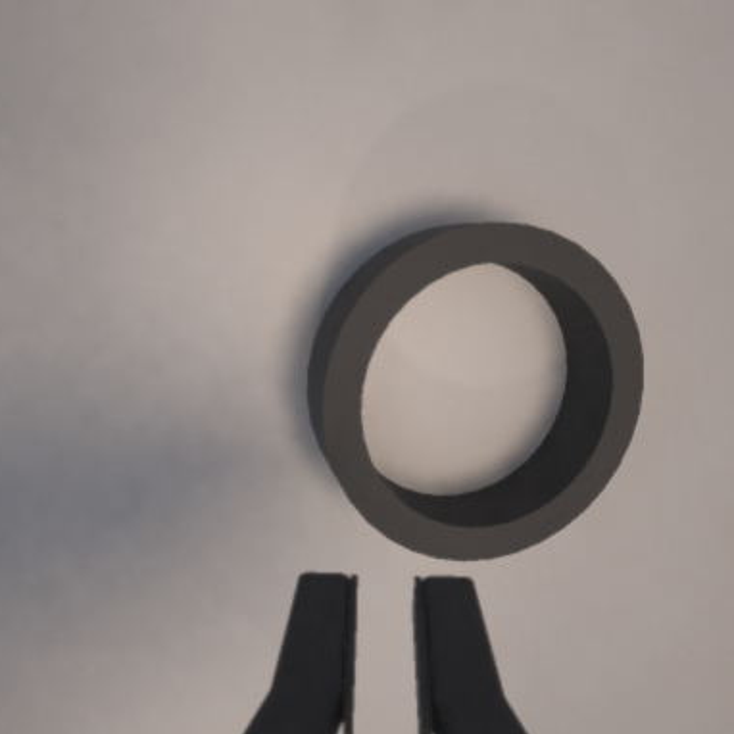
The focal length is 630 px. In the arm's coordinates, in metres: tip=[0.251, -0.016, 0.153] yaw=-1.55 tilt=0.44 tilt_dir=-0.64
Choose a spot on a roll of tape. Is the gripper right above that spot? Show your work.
Roll of tape: pixel (571, 437)
Going straight down, the gripper lands at: (312, 455)
Gap right in the image ≈ 0.081 m
Gap up in the image ≈ 0.004 m
Image right, in the arm's axes = (cos(yaw), sin(yaw)) = (cos(-1.55), sin(-1.55)) = (0.021, -1.000)
Image up, in the arm's axes = (-sin(yaw), cos(yaw)) = (1.000, 0.021)
Move = gap right × image right + gap up × image up = 0.081 × (0.021, -1.000) + 0.004 × (1.000, 0.021) = (0.006, -0.081) m
New position = tip + move = (0.251, -0.016) + (0.006, -0.081) = (0.257, -0.097) m
Distance to move = √(0.006² + (-0.081)²) = 0.081 m
Lined up (within 0.02 m)? 0.081 ≥ 0.02, so no
